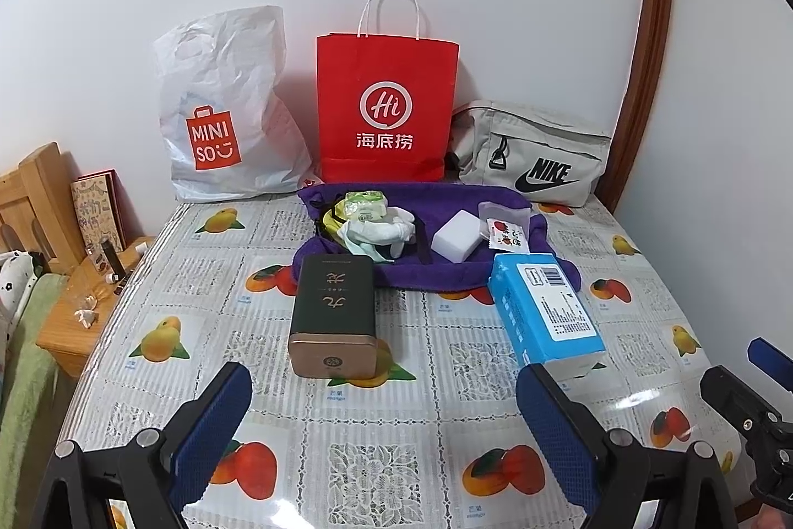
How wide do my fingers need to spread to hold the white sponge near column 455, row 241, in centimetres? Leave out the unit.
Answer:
5.4
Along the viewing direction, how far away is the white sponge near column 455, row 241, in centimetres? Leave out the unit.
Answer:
45.2
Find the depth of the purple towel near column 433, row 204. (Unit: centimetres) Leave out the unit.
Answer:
56.5
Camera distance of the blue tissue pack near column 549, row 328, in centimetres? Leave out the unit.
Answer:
31.7
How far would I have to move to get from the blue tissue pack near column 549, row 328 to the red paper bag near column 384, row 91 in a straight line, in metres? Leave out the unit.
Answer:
0.429
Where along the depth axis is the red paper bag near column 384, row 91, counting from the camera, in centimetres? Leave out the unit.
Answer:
49.5
